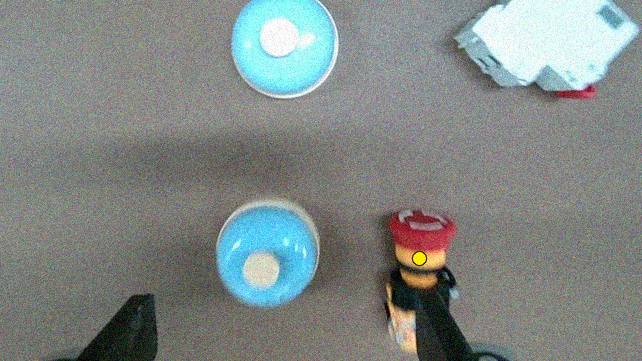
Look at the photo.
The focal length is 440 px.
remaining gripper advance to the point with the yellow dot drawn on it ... 3.3 inches
